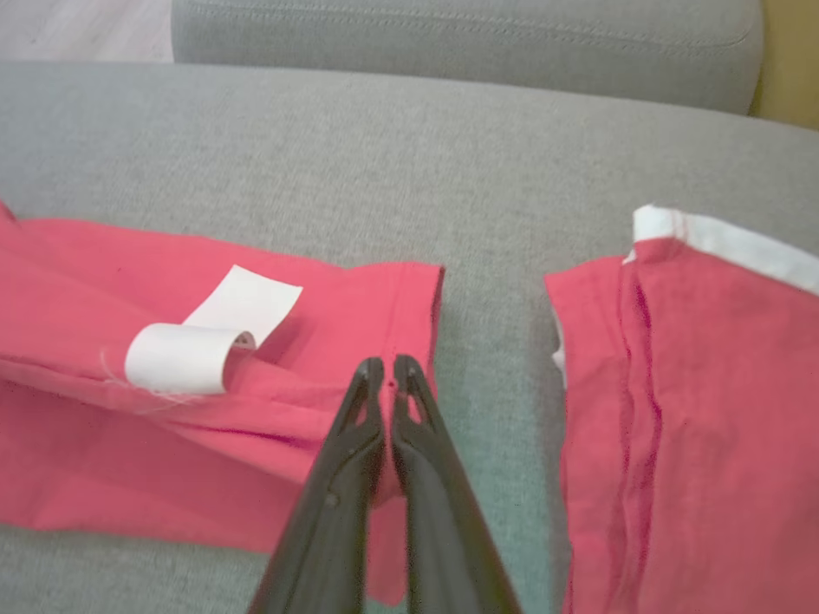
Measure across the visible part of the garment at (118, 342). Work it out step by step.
Actual span ≈ 12.4 cm
Endpoints: (88, 529), (136, 231)
Span in the image = √((136 - 88)² + (529 - 231)²) = 302 px
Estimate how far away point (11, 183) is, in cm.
23.1
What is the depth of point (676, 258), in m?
0.144
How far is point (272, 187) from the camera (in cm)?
21.9
